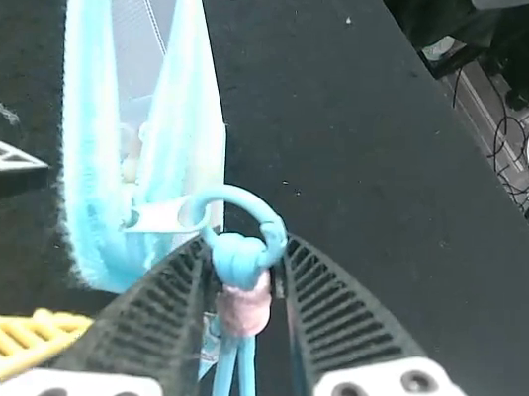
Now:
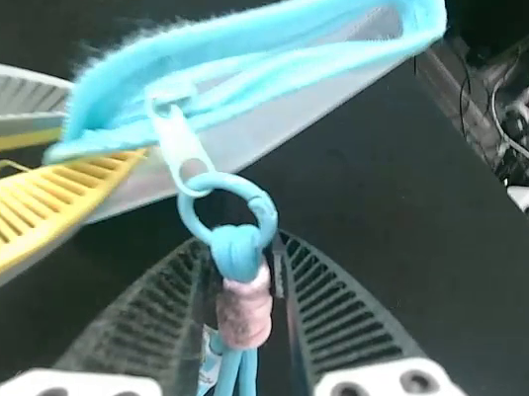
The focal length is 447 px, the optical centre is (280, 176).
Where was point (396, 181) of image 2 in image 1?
[438, 233]
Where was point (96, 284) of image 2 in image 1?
hidden
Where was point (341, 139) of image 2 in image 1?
[389, 186]
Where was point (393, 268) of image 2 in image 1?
[426, 321]
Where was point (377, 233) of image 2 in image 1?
[414, 284]
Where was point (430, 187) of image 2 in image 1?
[471, 243]
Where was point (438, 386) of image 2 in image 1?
on the gripper
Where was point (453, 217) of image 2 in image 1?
[490, 277]
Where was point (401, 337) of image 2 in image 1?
on the gripper
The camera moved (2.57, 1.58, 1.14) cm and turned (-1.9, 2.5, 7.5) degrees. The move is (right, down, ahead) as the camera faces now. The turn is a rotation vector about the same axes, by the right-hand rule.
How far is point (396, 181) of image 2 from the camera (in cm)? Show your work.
Same point in image 1: (438, 233)
Lens distortion: small
Without the rotation = (438, 233) rotated by (1.9, -2.5, -7.5) degrees = (421, 198)
Parallax in x = 421 - 396 = 25 px
Pixels from centre = 421 - 280 = 141 px
Depth = (focal length · move right - pixels from centre · move ahead) / parallax = (447 · 2.57 - 141 · 1.14) / 25 = (1148.79 - 160.74) / 25 = 988.05 / 25 = 39.5 cm
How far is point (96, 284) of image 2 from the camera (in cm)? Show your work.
Same point in image 1: hidden, so can't triangulate
Depth by eye ≈ 28.0 cm
